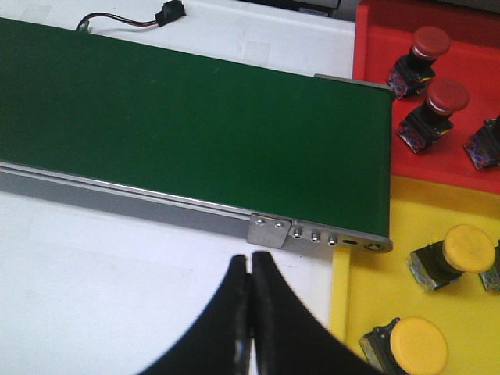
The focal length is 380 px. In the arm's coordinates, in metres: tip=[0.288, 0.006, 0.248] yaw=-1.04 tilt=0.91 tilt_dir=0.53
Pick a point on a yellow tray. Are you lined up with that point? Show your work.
Yellow tray: pixel (367, 290)
Where the gripper would land, going straight down: (256, 365)
Offset right in the image ≈ 0.102 m
Offset up in the image ≈ 0.059 m
Image right, in the arm's axes = (cos(yaw), sin(yaw)) = (cos(-1.04), sin(-1.04)) = (0.506, -0.862)
Image up, in the arm's axes = (-sin(yaw), cos(yaw)) = (0.862, 0.506)
Move = offset right × image right + offset up × image up = 0.102 × (0.506, -0.862) + 0.059 × (0.862, 0.506) = (0.102, -0.058) m
Goal = tip + move = (0.288, 0.006) + (0.102, -0.058) = (0.390, -0.052) m
Length of the move = √(0.102² + (-0.058)²) = 0.117 m
Lined up (within 0.02 m)? 0.117 ≥ 0.02, so no
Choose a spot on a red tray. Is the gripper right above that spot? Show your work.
Red tray: pixel (374, 47)
Where the gripper would land, going straight down: (256, 365)
Offset right in the image ≈ 0.161 m
Offset up in the image ≈ 0.360 m
Image right, in the arm's axes = (cos(yaw), sin(yaw)) = (cos(-1.04), sin(-1.04)) = (0.506, -0.862)
Image up, in the arm's axes = (-sin(yaw), cos(yaw)) = (0.862, 0.506)
Move = offset right × image right + offset up × image up = 0.161 × (0.506, -0.862) + 0.360 × (0.862, 0.506) = (0.392, 0.043) m
Goal = tip + move = (0.288, 0.006) + (0.392, 0.043) = (0.680, 0.049) m
Length of the move = √(0.392² + 0.043²) = 0.394 m
Lined up (within 0.02 m)? 0.394 ≥ 0.02, so no
